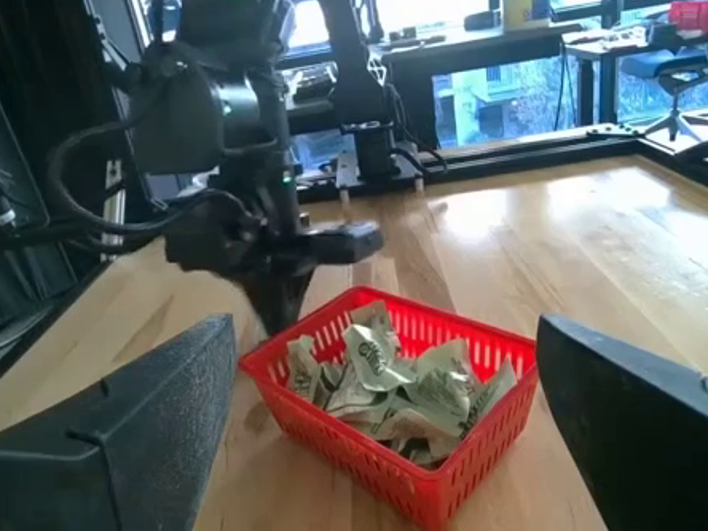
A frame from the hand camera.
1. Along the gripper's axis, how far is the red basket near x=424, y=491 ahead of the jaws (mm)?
83
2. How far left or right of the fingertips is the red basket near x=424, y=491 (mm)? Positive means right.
26
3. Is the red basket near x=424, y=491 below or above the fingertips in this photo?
below
